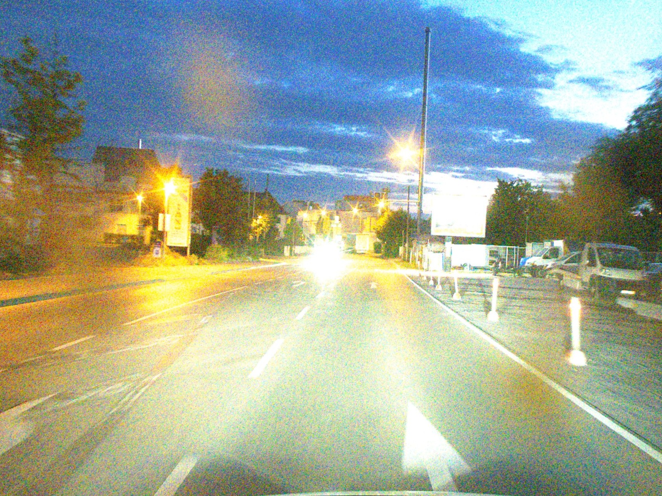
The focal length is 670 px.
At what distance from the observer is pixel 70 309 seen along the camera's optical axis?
15171mm

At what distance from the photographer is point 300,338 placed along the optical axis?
425 inches

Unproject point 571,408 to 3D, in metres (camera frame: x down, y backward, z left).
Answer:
(1.48, -6.40, -2.33)

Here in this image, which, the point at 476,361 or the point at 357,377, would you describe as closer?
the point at 357,377

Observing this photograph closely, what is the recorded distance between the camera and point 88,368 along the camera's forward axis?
8.18 meters

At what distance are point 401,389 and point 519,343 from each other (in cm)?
458

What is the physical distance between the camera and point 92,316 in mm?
13735

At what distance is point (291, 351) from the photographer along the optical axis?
9.53m

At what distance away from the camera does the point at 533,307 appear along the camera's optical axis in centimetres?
1825

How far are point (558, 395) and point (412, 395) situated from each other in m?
1.53

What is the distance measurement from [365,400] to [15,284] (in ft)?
49.6

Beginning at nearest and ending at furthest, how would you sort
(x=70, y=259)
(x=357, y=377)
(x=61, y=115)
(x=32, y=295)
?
(x=357, y=377)
(x=32, y=295)
(x=61, y=115)
(x=70, y=259)

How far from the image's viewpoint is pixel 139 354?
30.3 ft

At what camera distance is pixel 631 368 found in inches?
351

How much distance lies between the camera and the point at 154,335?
36.3ft

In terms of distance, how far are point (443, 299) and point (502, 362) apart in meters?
11.7

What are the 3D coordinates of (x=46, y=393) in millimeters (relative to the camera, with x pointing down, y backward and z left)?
(1381, -6763, 2817)

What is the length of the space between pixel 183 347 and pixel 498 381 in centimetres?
467

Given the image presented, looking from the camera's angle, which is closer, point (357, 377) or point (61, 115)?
point (357, 377)

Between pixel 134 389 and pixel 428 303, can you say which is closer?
pixel 134 389

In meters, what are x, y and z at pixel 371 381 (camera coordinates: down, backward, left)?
(1.44, -7.57, -0.46)

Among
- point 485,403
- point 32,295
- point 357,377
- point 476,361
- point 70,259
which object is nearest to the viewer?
point 485,403

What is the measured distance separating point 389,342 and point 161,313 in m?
6.08
